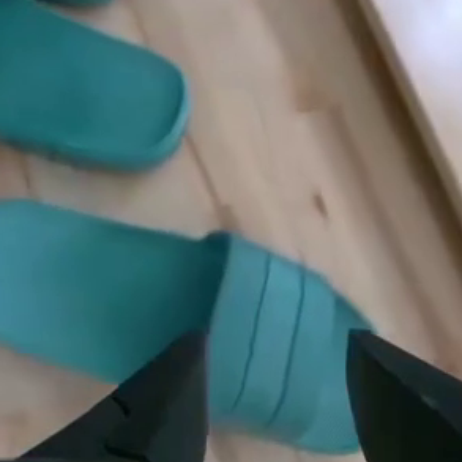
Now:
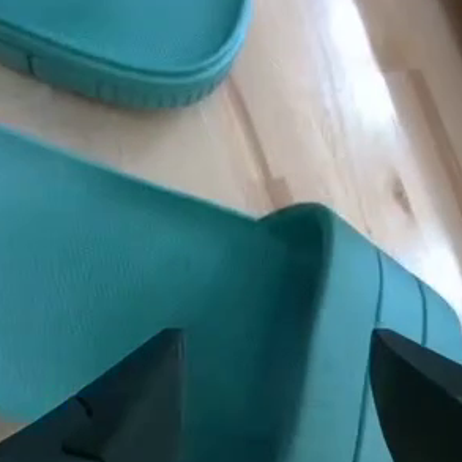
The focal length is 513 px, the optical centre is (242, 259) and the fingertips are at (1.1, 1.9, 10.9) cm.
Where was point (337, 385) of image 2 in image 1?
[232, 334]
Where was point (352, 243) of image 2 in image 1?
[246, 252]
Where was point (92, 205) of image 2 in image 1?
[99, 245]
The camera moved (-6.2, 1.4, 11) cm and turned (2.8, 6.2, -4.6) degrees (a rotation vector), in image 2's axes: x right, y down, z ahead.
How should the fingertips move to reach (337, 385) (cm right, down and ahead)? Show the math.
In image 1: (232, 334)
Lens distortion: small
Corrected for the turn = (232, 334) rotated by (-2.8, -6.2, 4.6) degrees = (169, 357)
Parallax in x = 169 - 337 = -168 px
Pixels from centre = 169 - 242 = -73 px
Depth = (focal length · move right - pixels from centre · move ahead) / parallax = (513 · (-6.2) - (-73) · 11) / (-168) = (-3180.6 - (-803)) / (-168) = -2377.6 / (-168) = 14.2 cm
Right of the camera = (x - centre x) · depth / focal length = (337 - 242) · 14.2 / 513 = 2.6 cm
Down from the camera = (y - centre y) · depth / focal length = (385 - 259) · 14.2 / 513 = 3.5 cm
From the fingertips = (right, down, depth) - fingertips = (2.6, 3.5, 14.2) - (1.1, 1.9, 10.9) = (1.5, 1.6, 3.3) cm
Between the fingers? no
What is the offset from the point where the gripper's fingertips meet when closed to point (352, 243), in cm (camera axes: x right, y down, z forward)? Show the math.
In image 1: (246, 252)
Lens distortion: small
Corrected for the turn = (246, 252) rotated by (-2.8, -6.2, 4.6) degrees = (190, 275)
Parallax in x = 190 - 352 = -162 px
Pixels from centre = 190 - 242 = -52 px
Depth = (focal length · move right - pixels from centre · move ahead) / parallax = (513 · (-6.2) - (-52) · 11) / (-162) = (-3180.6 - (-572)) / (-162) = -2608.6 / (-162) = 16.1 cm
Right of the camera = (x - centre x) · depth / focal length = (352 - 242) · 16.1 / 513 = 3.5 cm
Down from the camera = (y - centre y) · depth / focal length = (243 - 259) · 16.1 / 513 = -0.5 cm
From the fingertips = (right, down, depth) - fingertips = (3.5, -0.5, 16.1) - (1.1, 1.9, 10.9) = (2.4, -2.4, 5.2) cm
Between the fingers? no
